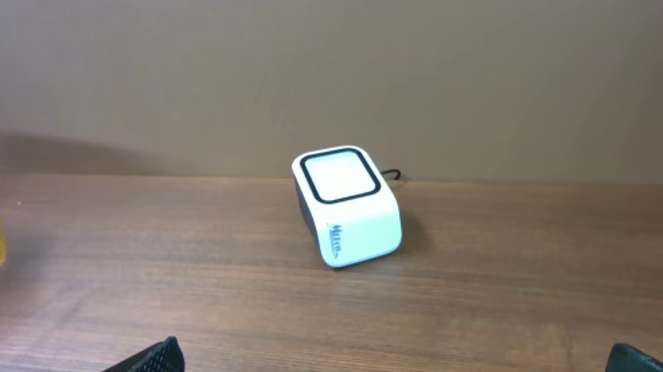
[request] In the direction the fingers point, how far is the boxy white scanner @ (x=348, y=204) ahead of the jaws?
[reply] 32.9 cm.
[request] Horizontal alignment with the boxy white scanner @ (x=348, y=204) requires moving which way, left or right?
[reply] Left.
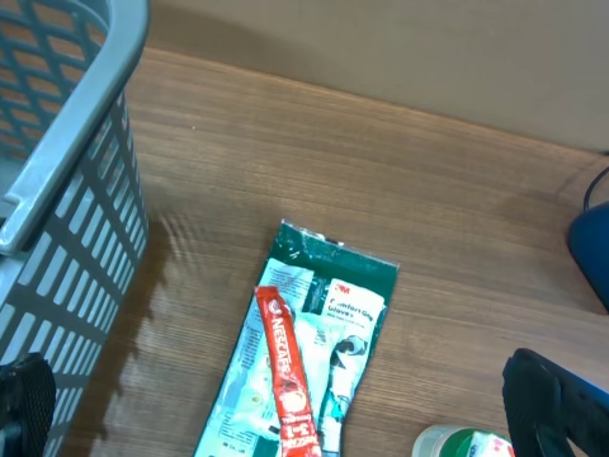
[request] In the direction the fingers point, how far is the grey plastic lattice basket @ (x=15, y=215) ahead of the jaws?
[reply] 7.3 cm.
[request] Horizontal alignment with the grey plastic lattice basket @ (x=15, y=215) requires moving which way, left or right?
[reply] Left.
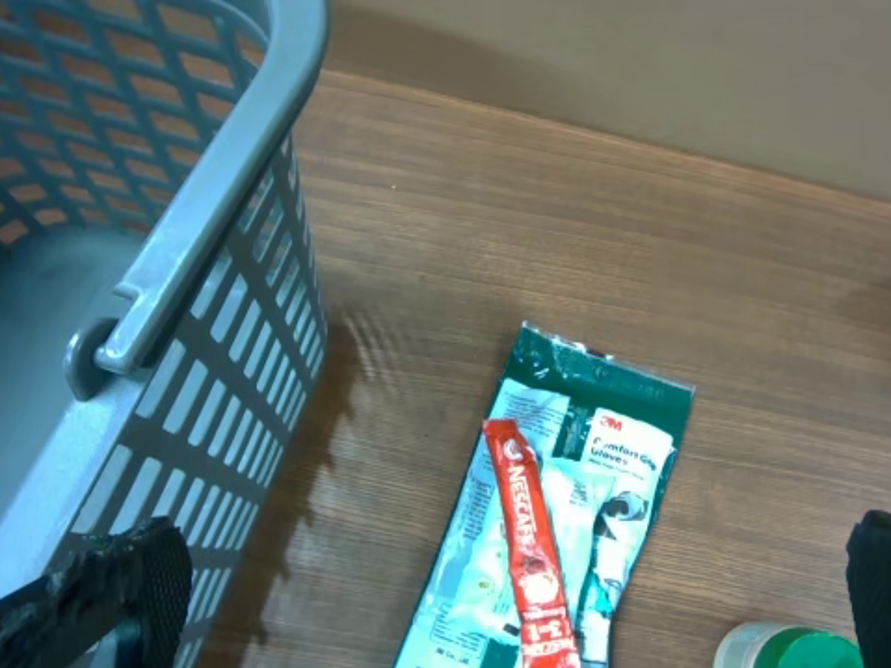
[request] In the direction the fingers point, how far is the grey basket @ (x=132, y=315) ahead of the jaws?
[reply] 7.3 cm.
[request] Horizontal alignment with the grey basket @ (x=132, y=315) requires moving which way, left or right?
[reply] Left.
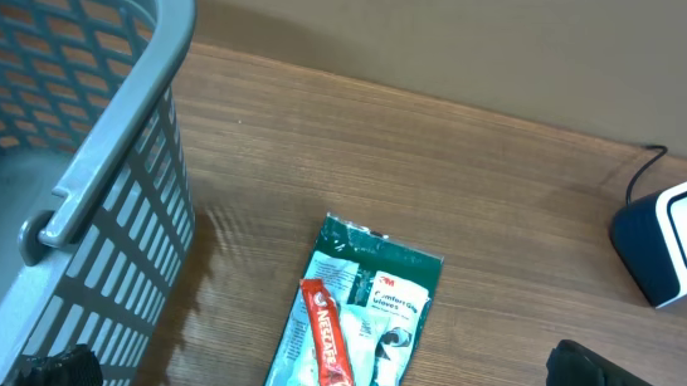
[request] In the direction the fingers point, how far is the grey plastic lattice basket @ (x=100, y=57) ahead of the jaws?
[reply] 25.7 cm.
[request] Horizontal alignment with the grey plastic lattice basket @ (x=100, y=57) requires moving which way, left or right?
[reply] Left.
